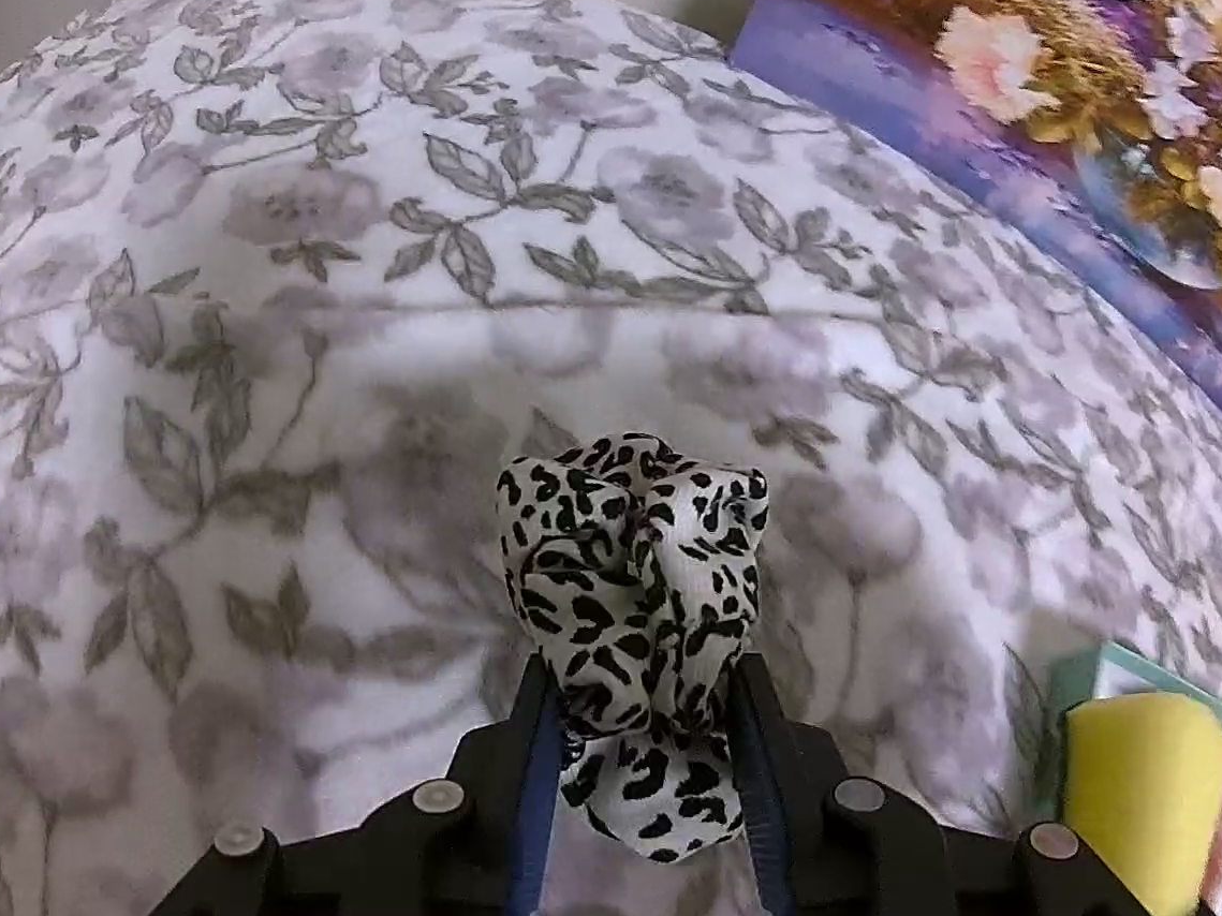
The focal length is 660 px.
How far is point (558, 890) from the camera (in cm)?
16.9
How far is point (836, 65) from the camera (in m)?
0.334
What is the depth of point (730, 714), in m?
0.112
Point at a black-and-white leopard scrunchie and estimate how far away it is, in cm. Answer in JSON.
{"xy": [627, 544], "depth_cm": 12.5}
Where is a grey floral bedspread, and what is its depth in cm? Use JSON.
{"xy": [167, 384], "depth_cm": 19.2}
